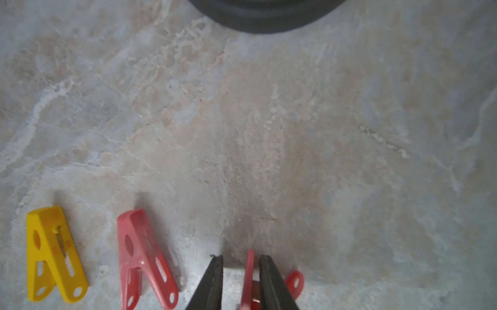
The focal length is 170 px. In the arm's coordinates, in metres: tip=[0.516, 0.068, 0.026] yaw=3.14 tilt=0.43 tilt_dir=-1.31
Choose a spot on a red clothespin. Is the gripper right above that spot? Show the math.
Red clothespin: pixel (250, 268)
Going straight down, the gripper lands at: (242, 263)
Gap right in the image ≈ 0.005 m
Gap up in the image ≈ 0.000 m
Image right, in the arm's axes = (cos(yaw), sin(yaw)) = (cos(3.14), sin(3.14)) = (-1.000, 0.002)
Image up, in the arm's axes = (-sin(yaw), cos(yaw)) = (-0.002, -1.000)
Move = gap right × image right + gap up × image up = 0.005 × (-1.000, 0.002) + 0.000 × (-0.002, -1.000) = (-0.005, 0.000) m
Target = tip + move = (0.516, 0.068) + (-0.005, 0.000) = (0.511, 0.068) m
Distance to move = √((-0.005)² + 0.000²) = 0.005 m
Lined up (within 0.02 m)? 0.005 < 0.02, so yes
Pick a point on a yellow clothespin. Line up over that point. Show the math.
Yellow clothespin: pixel (53, 255)
Going straight down, the gripper lands at: (242, 263)
Gap right in the image ≈ -0.110 m
Gap up in the image ≈ 0.000 m
Image right, in the arm's axes = (cos(yaw), sin(yaw)) = (cos(3.14), sin(3.14)) = (-1.000, 0.002)
Image up, in the arm's axes = (-sin(yaw), cos(yaw)) = (-0.002, -1.000)
Move = gap right × image right + gap up × image up = -0.110 × (-1.000, 0.002) + 0.000 × (-0.002, -1.000) = (0.110, 0.000) m
Target = tip + move = (0.516, 0.068) + (0.110, 0.000) = (0.626, 0.068) m
Distance to move = √(0.110² + 0.000²) = 0.110 m
Lined up before the move (within 0.02 m)? 0.110 ≥ 0.02, so no
